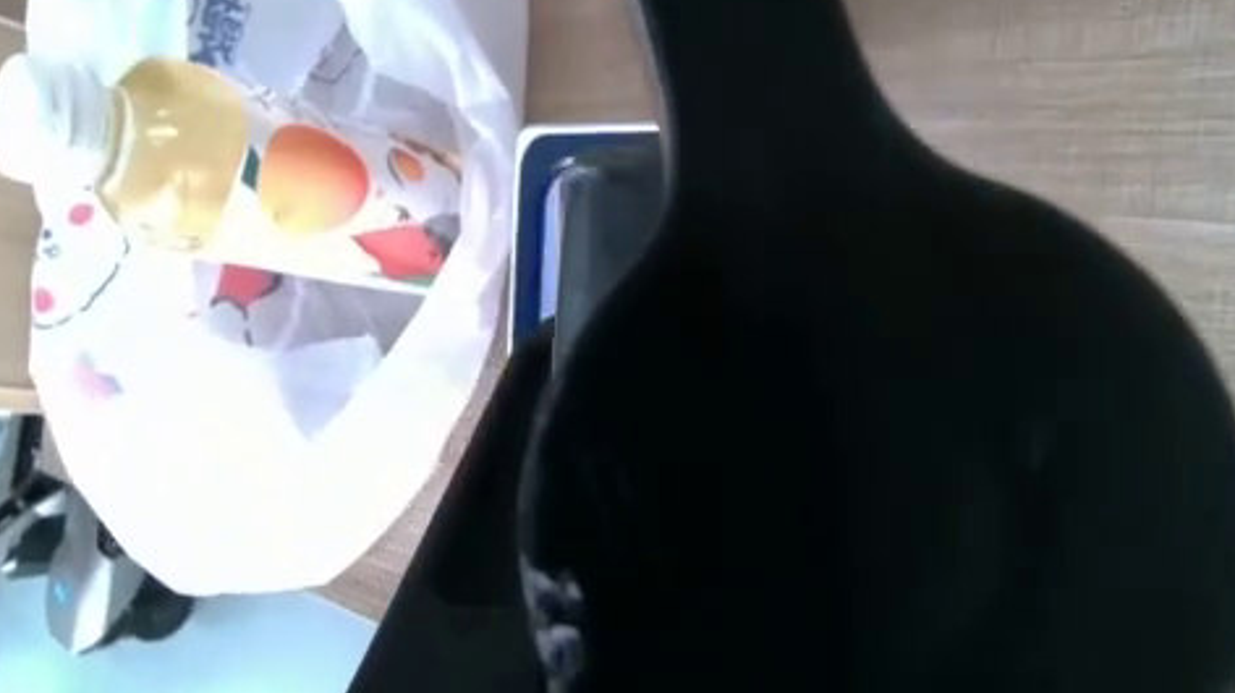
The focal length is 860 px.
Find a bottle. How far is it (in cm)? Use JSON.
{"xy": [228, 181], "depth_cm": 27.8}
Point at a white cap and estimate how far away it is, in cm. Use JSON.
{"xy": [48, 105], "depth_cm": 24.8}
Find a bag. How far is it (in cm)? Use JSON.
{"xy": [257, 390], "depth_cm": 43.3}
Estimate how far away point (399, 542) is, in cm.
39.9
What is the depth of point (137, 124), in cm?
26.1
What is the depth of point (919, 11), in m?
0.271
